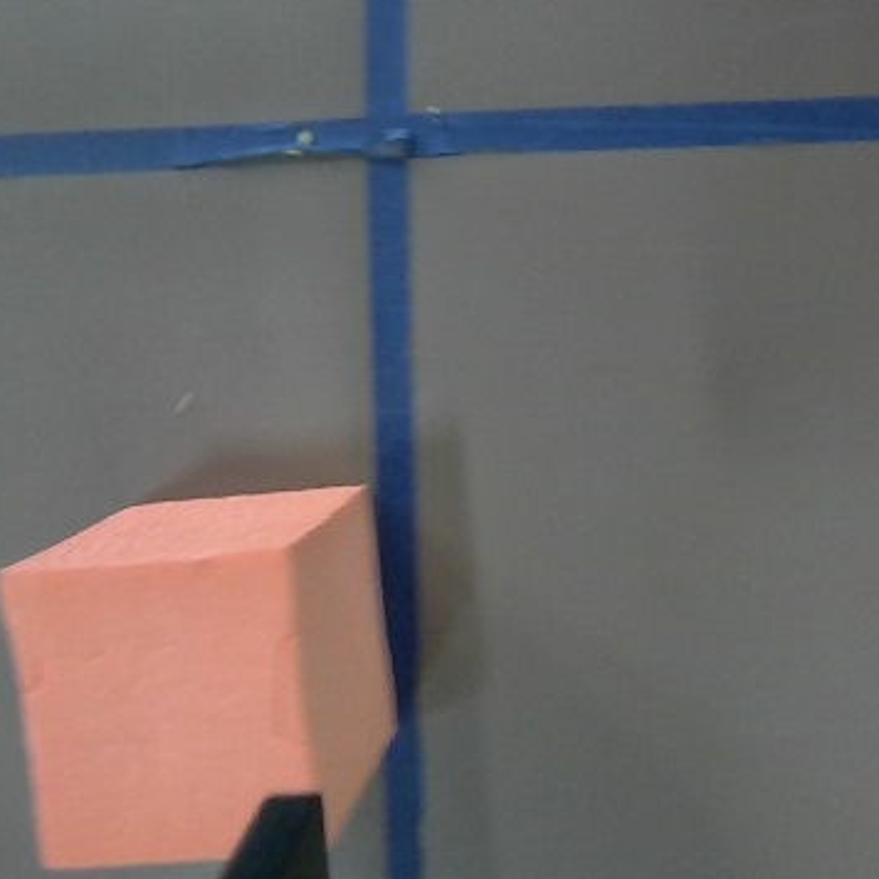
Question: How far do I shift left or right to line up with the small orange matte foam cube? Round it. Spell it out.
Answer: left: nine centimetres

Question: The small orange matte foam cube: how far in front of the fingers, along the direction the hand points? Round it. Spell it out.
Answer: six centimetres

